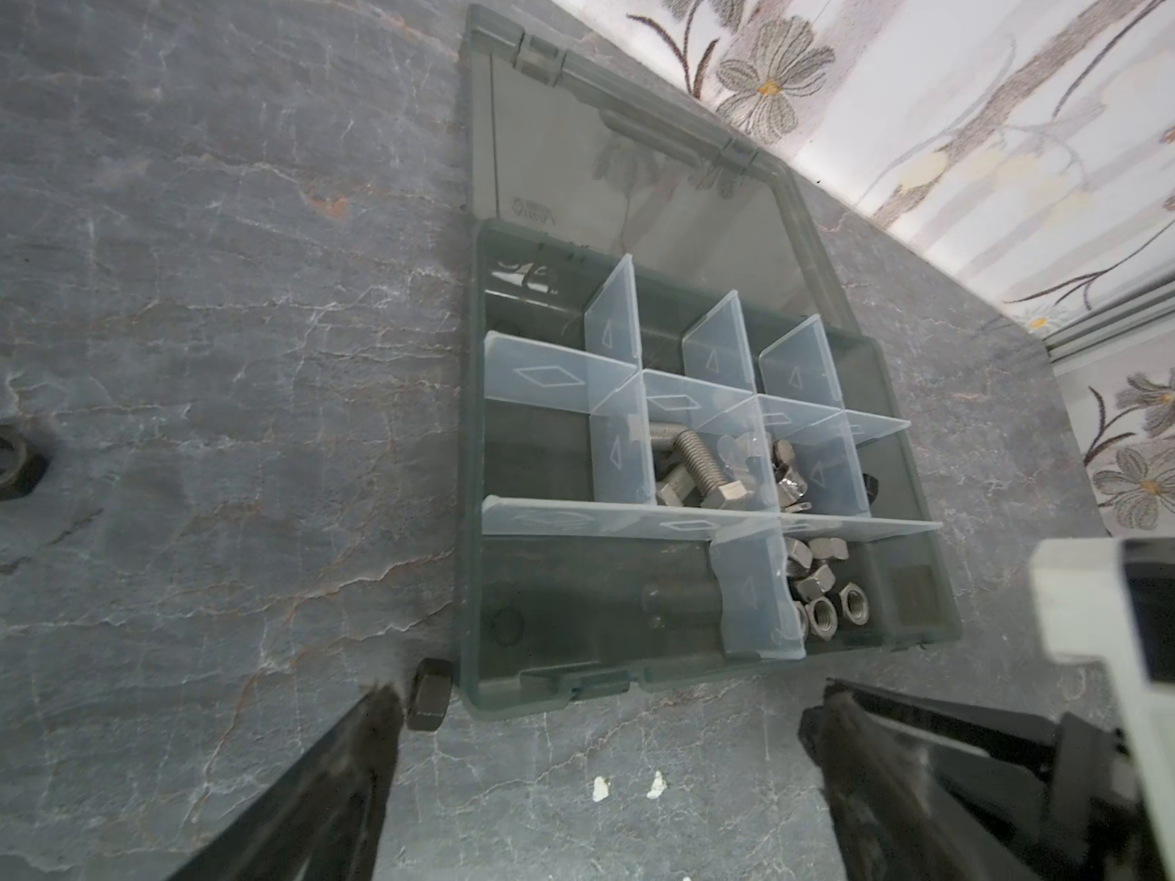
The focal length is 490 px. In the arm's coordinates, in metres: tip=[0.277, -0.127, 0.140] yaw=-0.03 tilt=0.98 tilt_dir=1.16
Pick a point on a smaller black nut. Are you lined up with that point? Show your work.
Smaller black nut: pixel (429, 694)
Where the gripper would land if lowered vertically: (477, 698)
Gap right in the image ≈ -0.011 m
Gap up in the image ≈ 0.000 m
Image right, in the arm's axes = (cos(yaw), sin(yaw)) = (cos(-0.03), sin(-0.03)) = (1.000, -0.030)
Image up, in the arm's axes = (-sin(yaw), cos(yaw)) = (0.030, 1.000)
Move = gap right × image right + gap up × image up = -0.011 × (1.000, -0.030) + 0.000 × (0.030, 1.000) = (-0.011, 0.000) m
Goal = tip + move = (0.277, -0.127) + (-0.011, 0.000) = (0.266, -0.127) m
Length of the move = √((-0.011)² + 0.000²) = 0.011 m
Lined up (within 0.02 m)? 0.011 < 0.02, so yes
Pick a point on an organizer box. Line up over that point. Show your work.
Organizer box: pixel (473, 534)
Where the gripper would land if lowered vertically: (477, 698)
Gap right in the image ≈ -0.007 m
Gap up in the image ≈ 0.050 m
Image right, in the arm's axes = (cos(yaw), sin(yaw)) = (cos(-0.03), sin(-0.03)) = (1.000, -0.030)
Image up, in the arm's axes = (-sin(yaw), cos(yaw)) = (0.030, 1.000)
Move = gap right × image right + gap up × image up = -0.007 × (1.000, -0.030) + 0.050 × (0.030, 1.000) = (-0.005, 0.050) m
Goal = tip + move = (0.277, -0.127) + (-0.005, 0.050) = (0.272, -0.077) m
Length of the move = √((-0.005)² + 0.050²) = 0.050 m
Lined up to begin with (within 0.02 m)? 0.050 ≥ 0.02, so no
